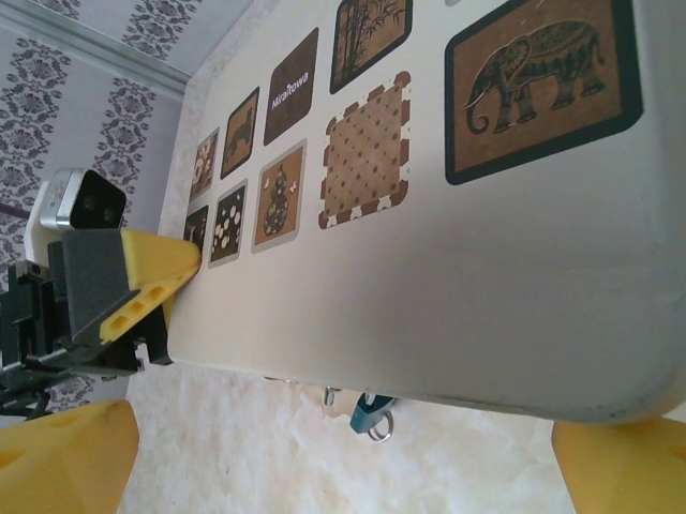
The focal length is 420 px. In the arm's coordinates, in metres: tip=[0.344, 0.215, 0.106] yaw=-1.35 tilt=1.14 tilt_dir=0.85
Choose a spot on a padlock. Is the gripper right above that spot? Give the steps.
Padlock: at (371, 411)
Going straight down, the gripper lands at: (378, 420)
Offset right in the picture ≈ -0.080 m
Offset up in the picture ≈ 0.006 m
Picture right, in the arm's axes = (cos(yaw), sin(yaw)) = (cos(-1.35), sin(-1.35)) = (0.219, -0.976)
Picture up, in the arm's axes = (-sin(yaw), cos(yaw)) = (0.976, 0.219)
Move = offset right × picture right + offset up × picture up = -0.080 × (0.219, -0.976) + 0.006 × (0.976, 0.219) = (-0.012, 0.079) m
Goal = tip + move = (0.344, 0.215) + (-0.012, 0.079) = (0.332, 0.294) m
Distance to move = √((-0.012)² + 0.079²) = 0.080 m
Lined up (within 0.02 m)? 0.080 ≥ 0.02, so no
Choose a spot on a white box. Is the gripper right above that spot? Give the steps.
White box: at (504, 278)
Going straight down, the gripper lands at: (378, 420)
Offset right in the picture ≈ 0.038 m
Offset up in the picture ≈ 0.024 m
Picture right, in the arm's axes = (cos(yaw), sin(yaw)) = (cos(-1.35), sin(-1.35)) = (0.219, -0.976)
Picture up, in the arm's axes = (-sin(yaw), cos(yaw)) = (0.976, 0.219)
Move = offset right × picture right + offset up × picture up = 0.038 × (0.219, -0.976) + 0.024 × (0.976, 0.219) = (0.032, -0.032) m
Goal = tip + move = (0.344, 0.215) + (0.032, -0.032) = (0.376, 0.183) m
Distance to move = √(0.032² + (-0.032)²) = 0.045 m
Lined up (within 0.02 m)? 0.045 ≥ 0.02, so no
